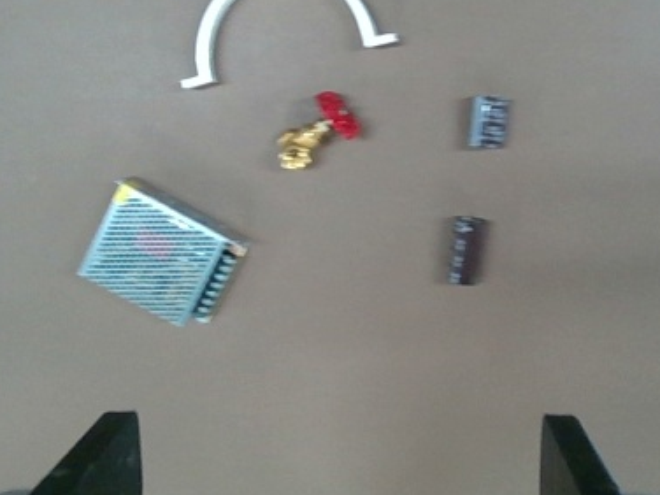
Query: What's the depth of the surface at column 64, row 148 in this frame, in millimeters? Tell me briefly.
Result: Maybe 674 mm.
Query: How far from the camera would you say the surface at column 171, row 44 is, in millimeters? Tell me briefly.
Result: 642 mm, roughly.
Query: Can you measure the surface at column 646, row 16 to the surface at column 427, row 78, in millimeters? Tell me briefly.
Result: 211 mm or so.
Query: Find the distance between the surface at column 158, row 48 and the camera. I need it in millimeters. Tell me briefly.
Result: Roughly 644 mm.
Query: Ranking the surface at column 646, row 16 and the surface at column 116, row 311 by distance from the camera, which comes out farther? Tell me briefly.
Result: Probably the surface at column 116, row 311.
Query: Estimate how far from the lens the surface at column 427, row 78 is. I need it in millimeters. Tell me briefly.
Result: Somewhere near 625 mm.
